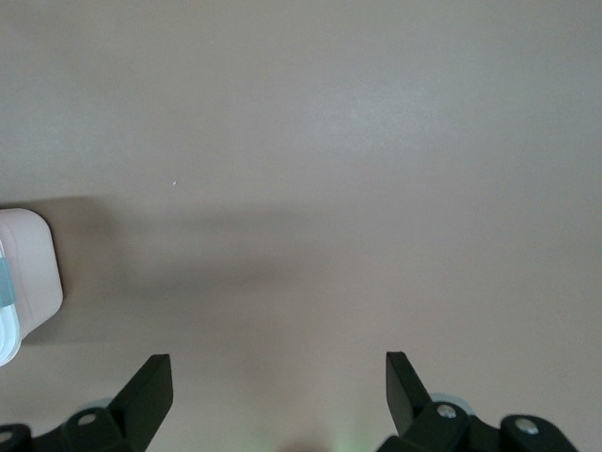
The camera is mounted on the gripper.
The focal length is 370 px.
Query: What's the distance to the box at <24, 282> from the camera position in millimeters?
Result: about 529 millimetres
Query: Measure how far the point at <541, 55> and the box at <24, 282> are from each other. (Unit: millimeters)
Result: about 836 millimetres
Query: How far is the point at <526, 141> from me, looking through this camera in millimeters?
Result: about 565 millimetres
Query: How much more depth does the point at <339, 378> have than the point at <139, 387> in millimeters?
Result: about 538 millimetres
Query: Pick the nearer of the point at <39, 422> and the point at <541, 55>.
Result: the point at <541, 55>
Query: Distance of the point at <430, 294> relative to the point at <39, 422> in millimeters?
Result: about 785 millimetres
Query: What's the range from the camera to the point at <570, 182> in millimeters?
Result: about 575 millimetres
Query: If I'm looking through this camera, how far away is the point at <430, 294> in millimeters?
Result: about 622 millimetres
